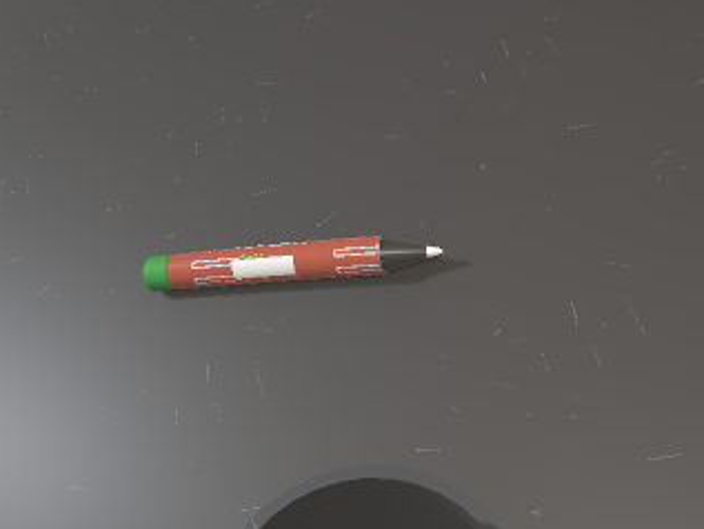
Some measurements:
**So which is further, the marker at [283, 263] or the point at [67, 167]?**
The point at [67, 167] is farther.

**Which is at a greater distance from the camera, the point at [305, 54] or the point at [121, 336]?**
Probably the point at [305, 54].

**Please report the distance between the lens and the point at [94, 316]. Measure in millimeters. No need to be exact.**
The depth is 349 mm.

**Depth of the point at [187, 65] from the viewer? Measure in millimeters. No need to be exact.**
Roughly 434 mm from the viewpoint.

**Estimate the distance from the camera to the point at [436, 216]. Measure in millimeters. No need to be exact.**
Depth: 323 mm.

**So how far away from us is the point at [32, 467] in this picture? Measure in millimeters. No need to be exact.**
312 mm.

